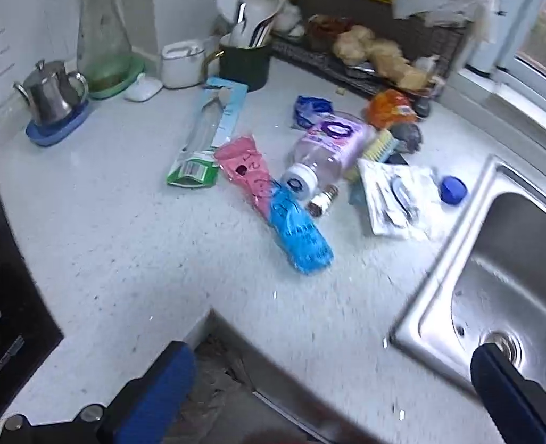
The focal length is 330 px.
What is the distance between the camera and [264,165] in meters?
0.38

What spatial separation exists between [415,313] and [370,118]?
0.972ft

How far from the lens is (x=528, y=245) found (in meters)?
0.46

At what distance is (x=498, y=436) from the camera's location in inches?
8.20

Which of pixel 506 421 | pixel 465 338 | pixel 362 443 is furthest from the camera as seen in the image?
pixel 465 338

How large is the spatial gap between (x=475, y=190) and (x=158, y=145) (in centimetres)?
45.7

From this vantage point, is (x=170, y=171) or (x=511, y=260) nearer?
(x=170, y=171)

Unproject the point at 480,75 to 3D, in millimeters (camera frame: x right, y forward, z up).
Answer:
(389, 500, 302)

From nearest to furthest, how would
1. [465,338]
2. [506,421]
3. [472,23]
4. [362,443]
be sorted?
[506,421]
[362,443]
[472,23]
[465,338]

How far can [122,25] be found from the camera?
1.497 feet

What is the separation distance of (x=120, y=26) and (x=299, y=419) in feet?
3.38

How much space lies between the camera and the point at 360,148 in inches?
15.01

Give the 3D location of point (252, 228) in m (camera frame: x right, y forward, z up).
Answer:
(-0.022, 0.352, -0.006)

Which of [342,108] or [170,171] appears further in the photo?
[342,108]

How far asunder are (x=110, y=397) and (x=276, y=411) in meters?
0.78

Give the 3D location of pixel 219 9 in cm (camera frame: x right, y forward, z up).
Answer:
(-10.8, 47.7, 36.6)

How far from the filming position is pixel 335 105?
1.644 feet

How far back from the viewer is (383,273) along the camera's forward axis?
1.054 ft

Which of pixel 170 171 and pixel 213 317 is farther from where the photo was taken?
pixel 170 171

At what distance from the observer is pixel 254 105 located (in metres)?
0.49

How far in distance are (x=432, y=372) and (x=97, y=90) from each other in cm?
65.1

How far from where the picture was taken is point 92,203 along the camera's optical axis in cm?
37.0

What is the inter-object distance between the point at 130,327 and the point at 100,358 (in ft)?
0.15
